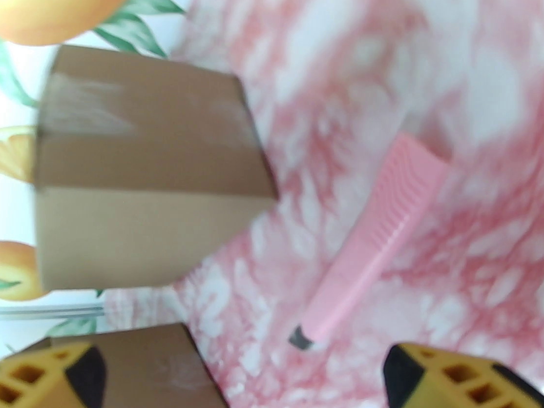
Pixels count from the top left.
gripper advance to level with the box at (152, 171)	5 inches
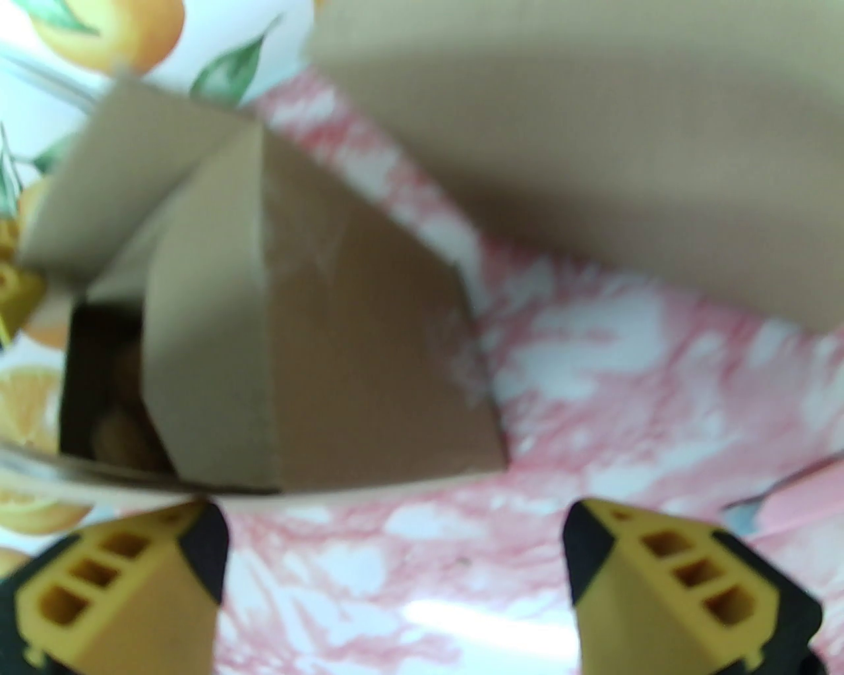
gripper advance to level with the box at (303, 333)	2 inches
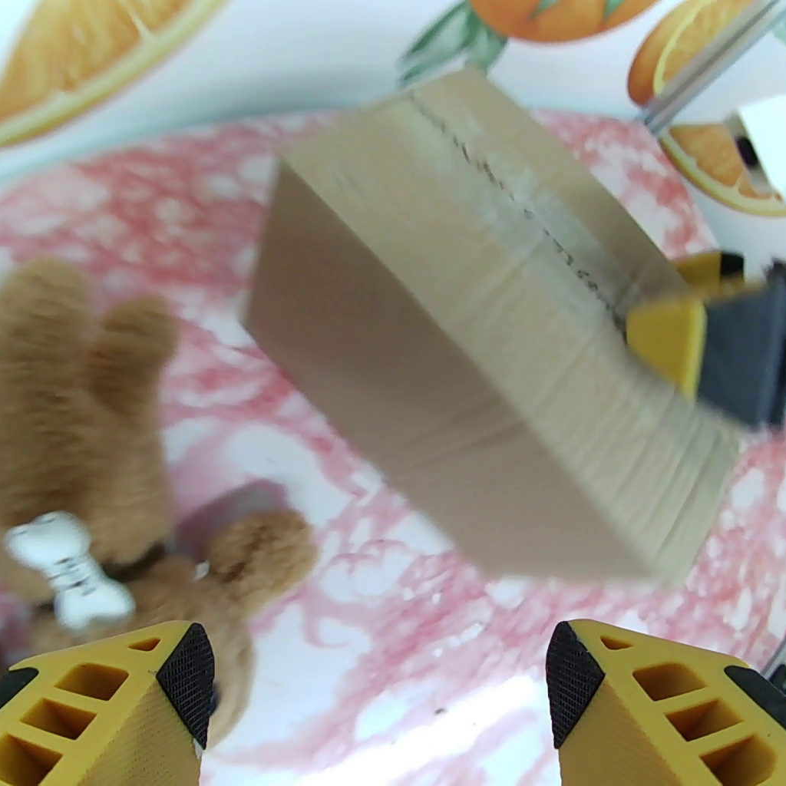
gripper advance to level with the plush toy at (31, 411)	3 inches
